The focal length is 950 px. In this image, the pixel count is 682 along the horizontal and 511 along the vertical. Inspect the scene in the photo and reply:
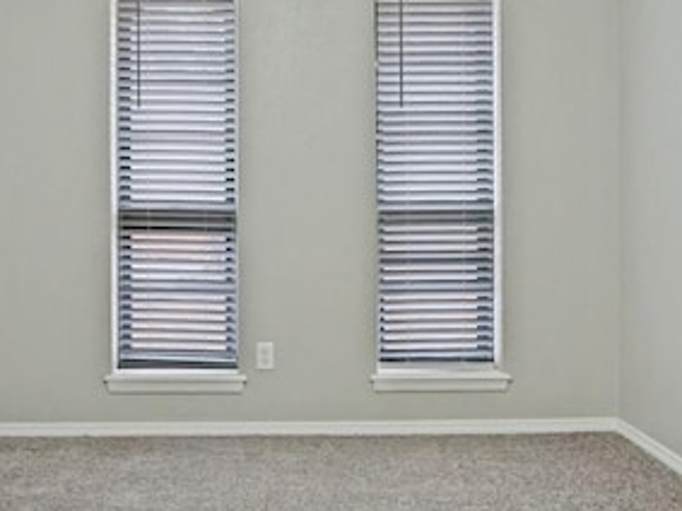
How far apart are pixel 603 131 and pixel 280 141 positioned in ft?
5.33

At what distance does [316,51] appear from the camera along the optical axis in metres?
4.70

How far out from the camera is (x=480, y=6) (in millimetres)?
4774

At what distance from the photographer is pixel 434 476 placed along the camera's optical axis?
419 centimetres

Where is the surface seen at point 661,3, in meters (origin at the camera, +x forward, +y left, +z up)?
(4.34, -1.43, 1.13)

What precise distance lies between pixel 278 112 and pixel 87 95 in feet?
3.12

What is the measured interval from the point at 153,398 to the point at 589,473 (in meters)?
2.06

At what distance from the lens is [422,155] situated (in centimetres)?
480

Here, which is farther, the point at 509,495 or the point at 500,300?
the point at 500,300

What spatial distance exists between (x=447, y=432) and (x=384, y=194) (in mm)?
1226

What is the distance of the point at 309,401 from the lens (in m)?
4.83

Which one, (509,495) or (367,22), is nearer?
(509,495)

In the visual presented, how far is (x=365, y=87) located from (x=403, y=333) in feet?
4.08

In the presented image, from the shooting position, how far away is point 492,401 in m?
4.93

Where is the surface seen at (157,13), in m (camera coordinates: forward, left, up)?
(4.62, 0.91, 1.20)

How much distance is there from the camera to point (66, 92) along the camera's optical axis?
4603 millimetres

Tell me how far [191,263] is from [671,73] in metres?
2.39

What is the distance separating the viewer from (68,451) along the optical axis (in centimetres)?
445

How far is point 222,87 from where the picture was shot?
184 inches

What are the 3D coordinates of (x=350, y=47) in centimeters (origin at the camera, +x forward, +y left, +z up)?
(472, -5, 104)

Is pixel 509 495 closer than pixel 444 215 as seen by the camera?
Yes
